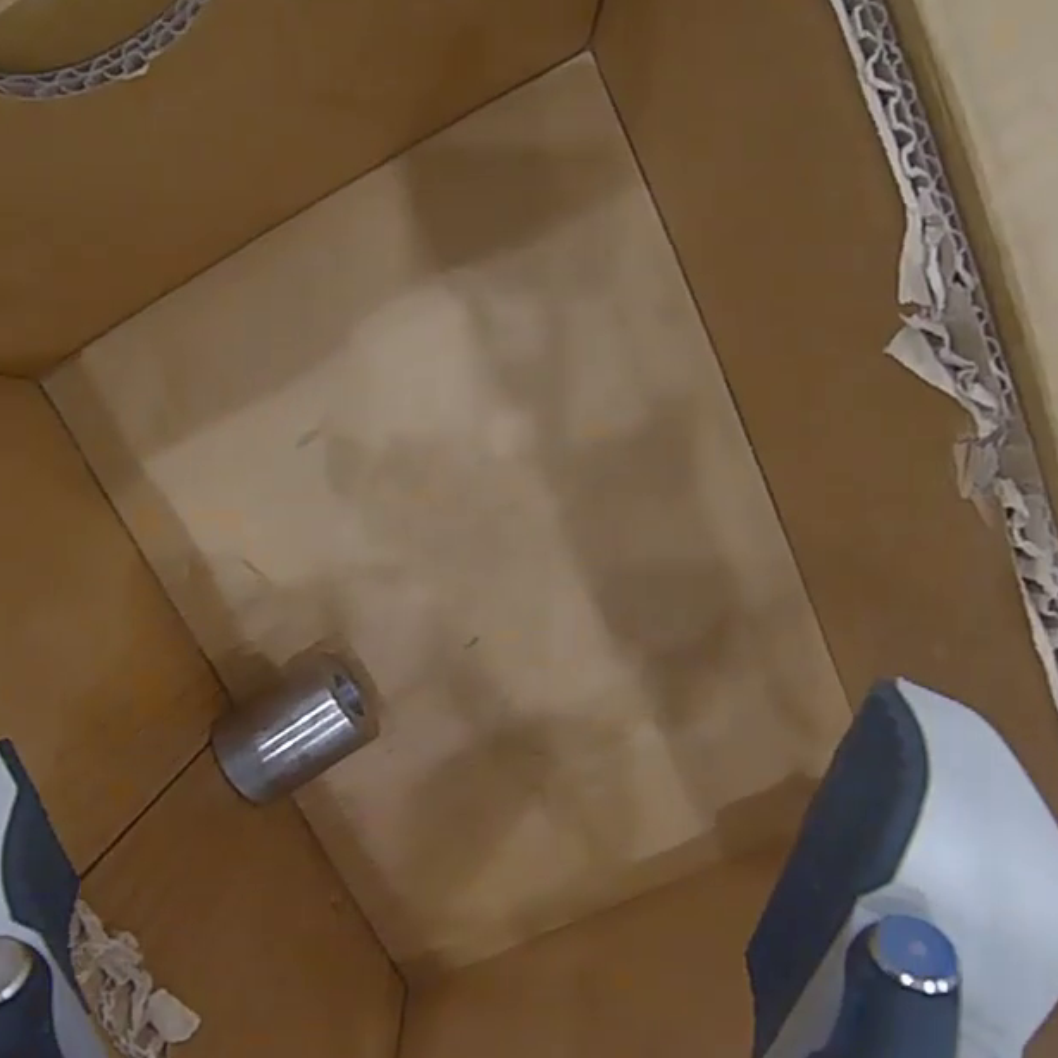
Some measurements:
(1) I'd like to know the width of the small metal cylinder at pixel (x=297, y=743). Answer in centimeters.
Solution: The small metal cylinder at pixel (x=297, y=743) is roughly 4 centimeters across.
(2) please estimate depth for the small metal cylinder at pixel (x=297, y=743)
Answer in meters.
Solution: The small metal cylinder at pixel (x=297, y=743) sits 0.30 meters from the camera.
